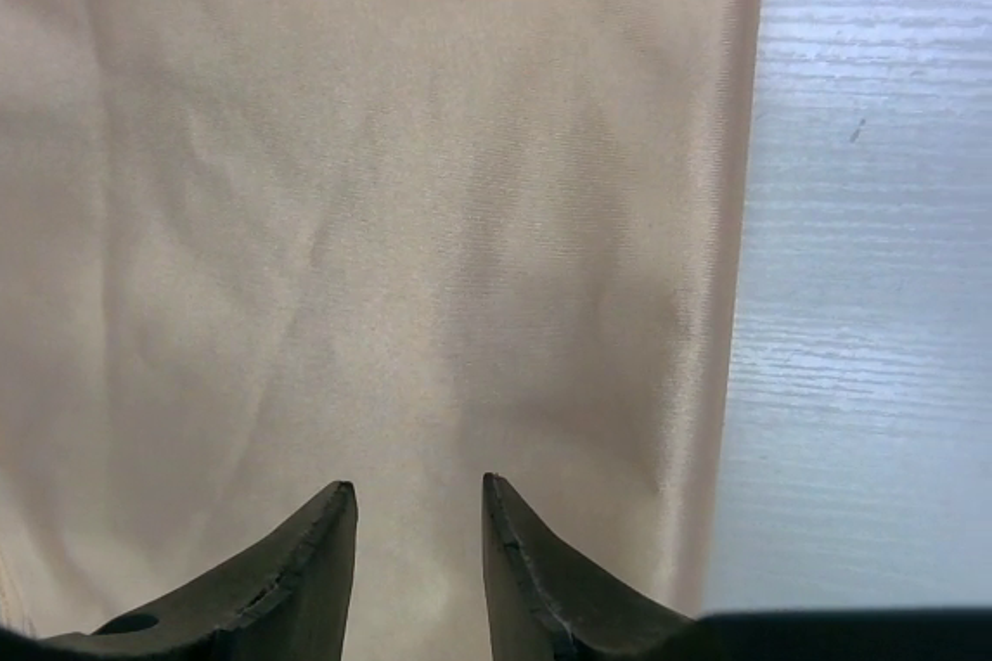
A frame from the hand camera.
How far apart are the fingertips and the cloth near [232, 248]? Answer: 3.6 inches
